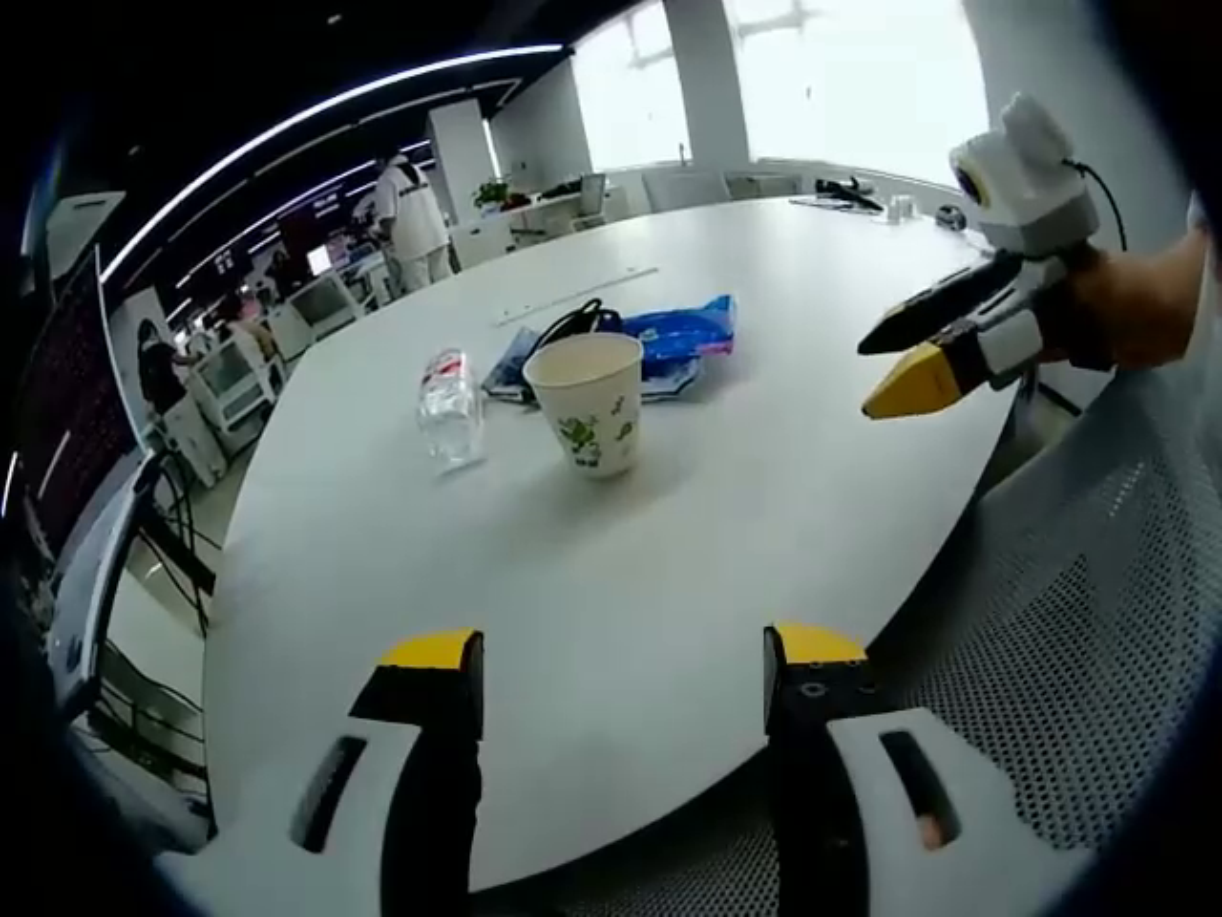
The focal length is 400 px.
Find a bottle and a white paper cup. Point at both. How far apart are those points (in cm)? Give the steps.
Bottle: at (447, 411), depth: about 29.2 cm
White paper cup: at (579, 386), depth: about 22.0 cm
Offset in the image plane: about 11.2 cm
Depth offset = 29.2 - 22.0 = 7.2 cm
Distance = sqrt(offset in the image plane^2 + depth offset^2) = sqrt(11.2^2 + 7.2^2) = 13.3 cm
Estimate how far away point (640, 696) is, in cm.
16.2
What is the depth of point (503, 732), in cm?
15.3
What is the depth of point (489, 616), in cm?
20.5
